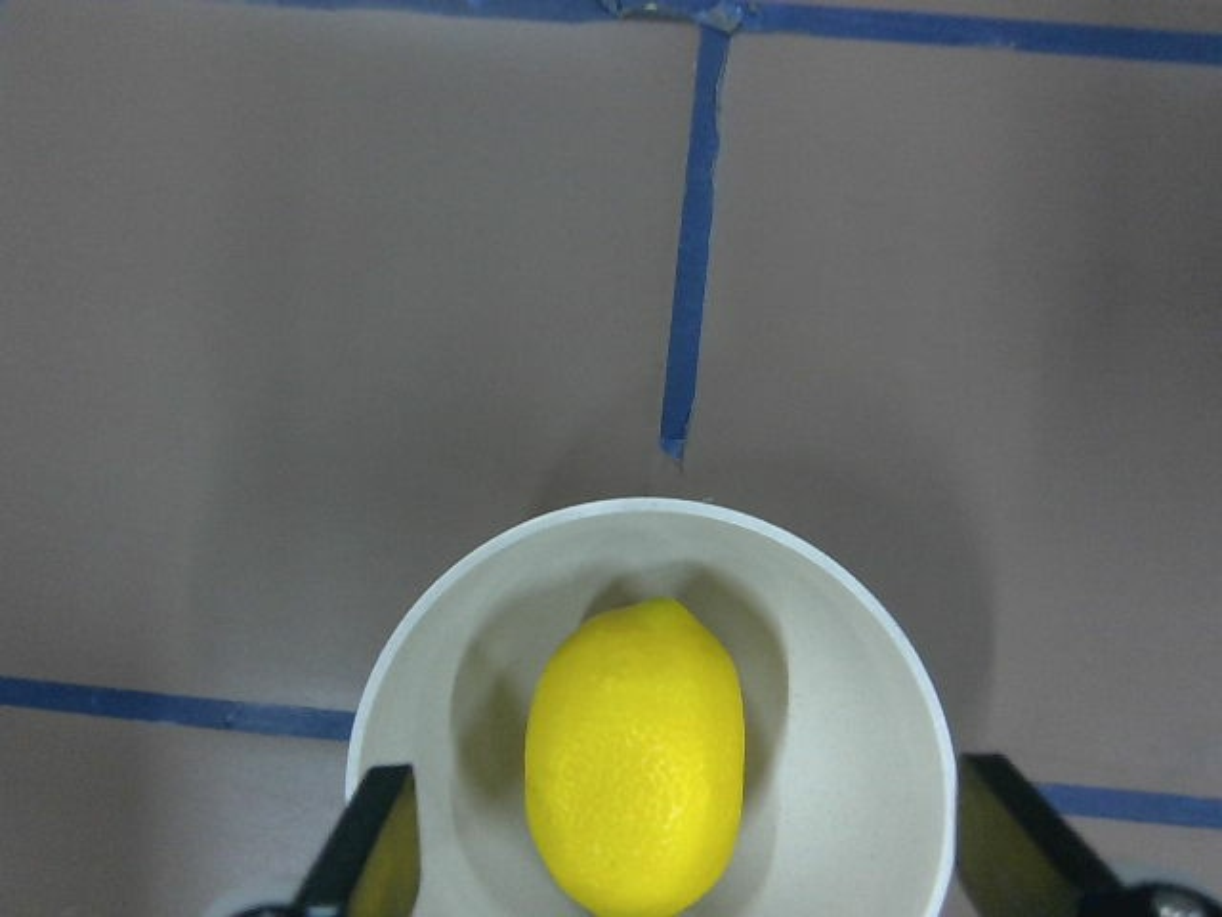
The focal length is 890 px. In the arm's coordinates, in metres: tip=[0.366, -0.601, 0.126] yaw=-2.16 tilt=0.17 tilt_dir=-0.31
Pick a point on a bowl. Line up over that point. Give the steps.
Bowl: at (850, 755)
Where the gripper would land: (675, 695)
Error right in the image ≈ 0.051 m
Error up in the image ≈ -0.024 m
Image right, in the arm's axes = (cos(yaw), sin(yaw)) = (cos(-2.16), sin(-2.16)) = (-0.556, -0.831)
Image up, in the arm's axes = (-sin(yaw), cos(yaw)) = (0.831, -0.556)
Move = error right * image right + error up * image up = 0.051 * (-0.556, -0.831) + (-0.024) * (0.831, -0.556) = (-0.048, -0.029) m
New position = tip + move = (0.366, -0.601) + (-0.048, -0.029) = (0.318, -0.630) m
Length of the move = sqrt((-0.048)^2 + (-0.029)^2) = 0.056 m
Lined up already (within 0.02 m)? 0.056 >= 0.02, so no
